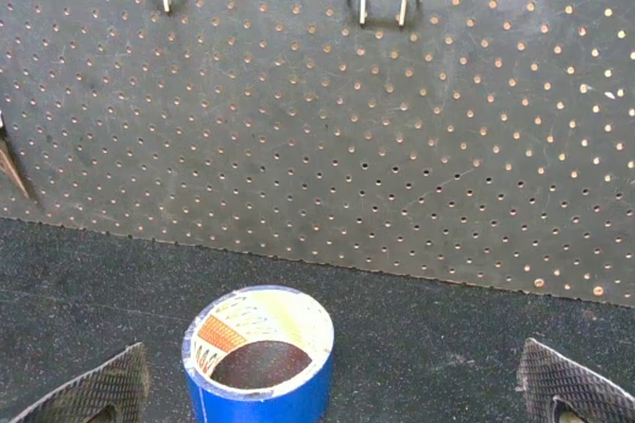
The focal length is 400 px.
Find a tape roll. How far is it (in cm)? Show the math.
Position in the image: (253, 408)
Edges: (184, 363), (330, 363)
Size in the image = 330 − 184 = 146 px
Actual size ≈ 8.1 cm
Distance from the camera = focal length × actual size / size in the image = 400 × 8.1 / 146 = 22.2 cm
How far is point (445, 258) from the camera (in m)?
0.366
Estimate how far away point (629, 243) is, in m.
0.331
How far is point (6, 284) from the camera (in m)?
0.336
